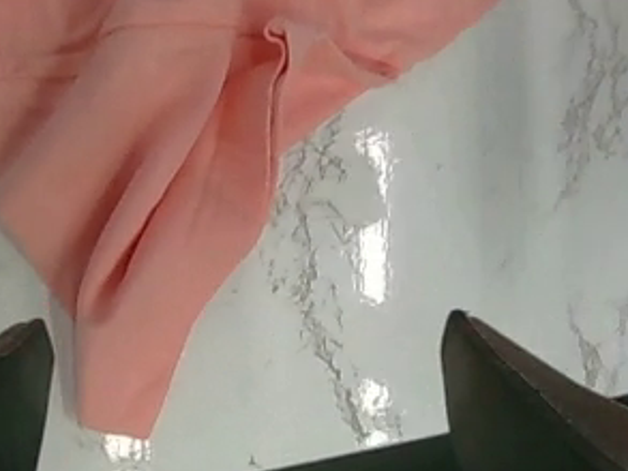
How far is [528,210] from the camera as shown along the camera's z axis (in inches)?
16.52

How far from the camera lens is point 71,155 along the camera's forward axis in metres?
0.290

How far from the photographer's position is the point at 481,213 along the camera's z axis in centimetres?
40.5

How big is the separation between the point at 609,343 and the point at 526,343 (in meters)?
0.059

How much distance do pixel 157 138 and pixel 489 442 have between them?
0.207 metres

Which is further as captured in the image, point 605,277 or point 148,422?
point 605,277

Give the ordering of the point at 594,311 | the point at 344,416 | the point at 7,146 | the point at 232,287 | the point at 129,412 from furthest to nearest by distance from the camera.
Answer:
the point at 594,311 → the point at 344,416 → the point at 232,287 → the point at 129,412 → the point at 7,146

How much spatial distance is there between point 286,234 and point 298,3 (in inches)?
3.69

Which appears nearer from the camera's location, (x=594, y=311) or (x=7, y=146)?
(x=7, y=146)

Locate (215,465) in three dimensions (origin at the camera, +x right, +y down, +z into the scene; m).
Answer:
(-0.041, 0.094, 0.342)

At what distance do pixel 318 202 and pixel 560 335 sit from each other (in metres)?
0.159

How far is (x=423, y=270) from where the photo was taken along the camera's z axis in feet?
1.277

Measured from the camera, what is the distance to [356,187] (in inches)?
14.51

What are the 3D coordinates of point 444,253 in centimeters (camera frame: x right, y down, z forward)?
(6.0, 0.8, 39.5)

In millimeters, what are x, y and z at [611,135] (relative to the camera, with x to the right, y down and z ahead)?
(154, -52, 447)

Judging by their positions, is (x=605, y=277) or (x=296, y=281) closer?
(x=296, y=281)

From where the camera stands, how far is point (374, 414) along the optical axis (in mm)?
380

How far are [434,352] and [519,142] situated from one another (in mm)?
110

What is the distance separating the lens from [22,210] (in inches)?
11.49

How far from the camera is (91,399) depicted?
30.1cm

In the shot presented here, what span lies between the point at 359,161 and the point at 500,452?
0.260m

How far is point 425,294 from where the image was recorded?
39.1 centimetres

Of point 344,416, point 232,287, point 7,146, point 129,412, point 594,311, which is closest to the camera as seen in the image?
point 7,146
